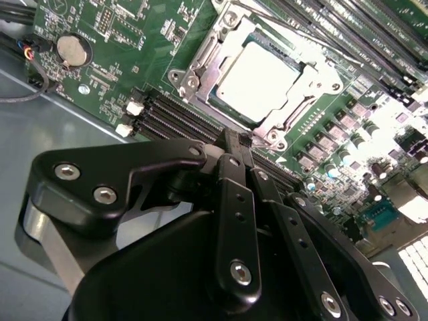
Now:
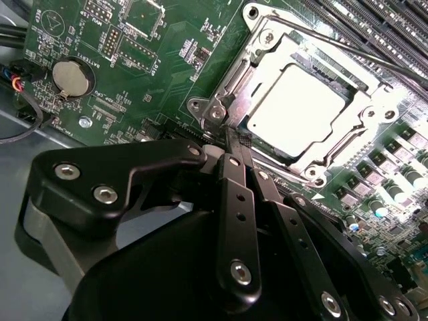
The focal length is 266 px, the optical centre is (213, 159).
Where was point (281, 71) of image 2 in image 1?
[242, 46]
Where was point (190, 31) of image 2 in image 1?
[169, 12]
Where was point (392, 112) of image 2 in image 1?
[338, 85]
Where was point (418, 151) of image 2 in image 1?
[361, 120]
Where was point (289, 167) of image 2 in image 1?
[253, 131]
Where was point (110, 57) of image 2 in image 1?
[104, 34]
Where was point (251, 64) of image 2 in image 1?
[218, 41]
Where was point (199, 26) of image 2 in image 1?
[176, 8]
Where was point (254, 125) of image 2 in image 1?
[222, 93]
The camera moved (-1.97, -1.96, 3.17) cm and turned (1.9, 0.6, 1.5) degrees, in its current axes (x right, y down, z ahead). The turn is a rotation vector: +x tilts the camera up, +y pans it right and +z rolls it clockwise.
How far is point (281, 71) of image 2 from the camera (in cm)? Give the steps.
Match in image 1: (242, 46)
Lens distortion: small
Without the rotation = (242, 46) rotated by (-1.9, -0.6, -1.5) degrees = (236, 56)
Shift in x = 236 - 281 = -45 px
Pixels from centre = 236 - 213 = 23 px
Depth = (focal length × move right - pixels from centre × move ahead) / shift = (266 × (-1.97) - 23 × 3.17) / (-45) = (-524.02 - 72.91) / (-45) = -596.93 / (-45) = 13.3 cm
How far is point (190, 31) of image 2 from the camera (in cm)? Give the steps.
Match in image 1: (169, 12)
Lens distortion: small
Without the rotation = (169, 12) rotated by (-1.9, -0.6, -1.5) degrees = (163, 24)
Shift in x = 163 - 190 = -27 px
Pixels from centre = 163 - 213 = -50 px
Depth = (focal length × move right - pixels from centre × move ahead) / shift = (266 × (-1.97) - (-50) × 3.17) / (-27) = (-524.02 - (-158.5)) / (-27) = -365.52 / (-27) = 13.5 cm
